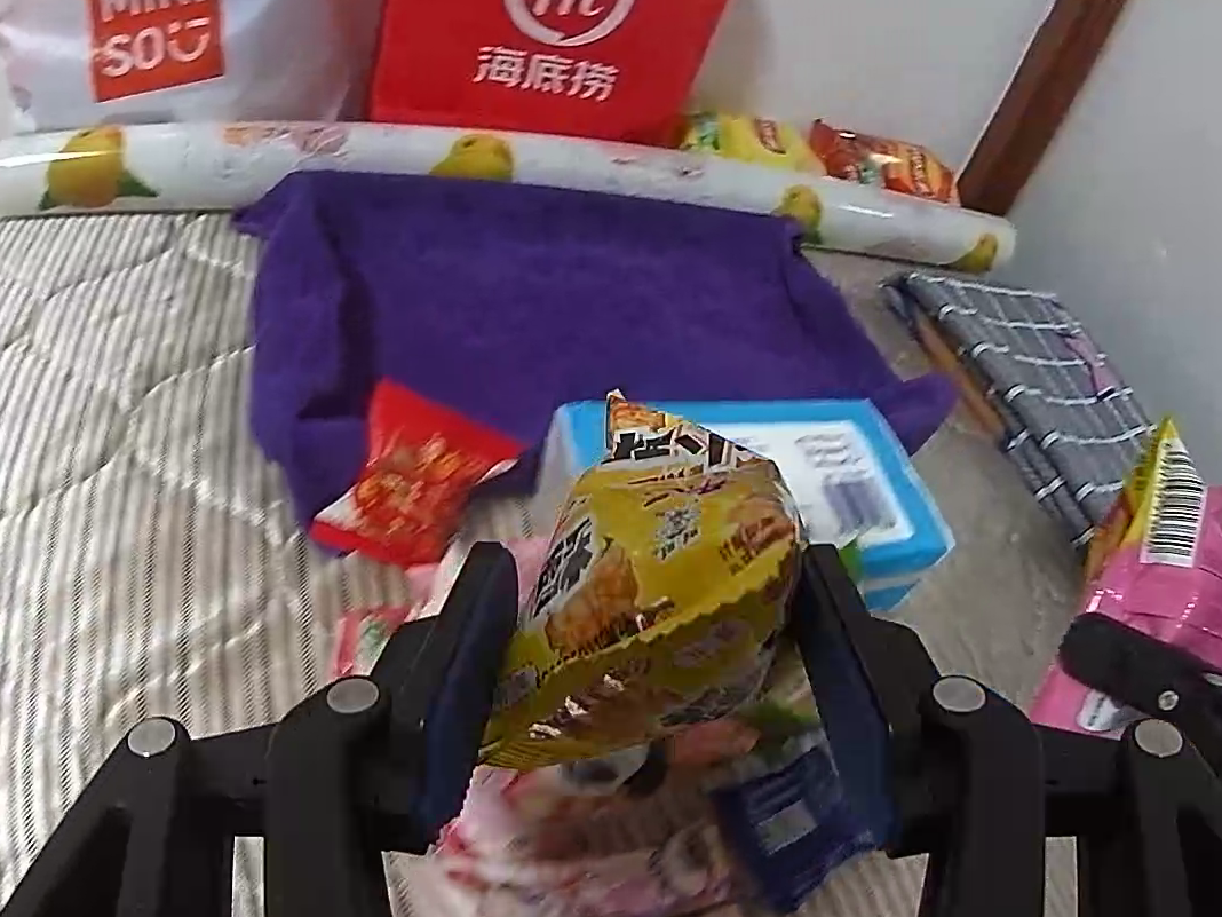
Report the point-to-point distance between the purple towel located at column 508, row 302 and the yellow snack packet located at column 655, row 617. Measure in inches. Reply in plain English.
The distance is about 12 in.
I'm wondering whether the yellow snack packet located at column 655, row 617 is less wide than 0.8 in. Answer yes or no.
no
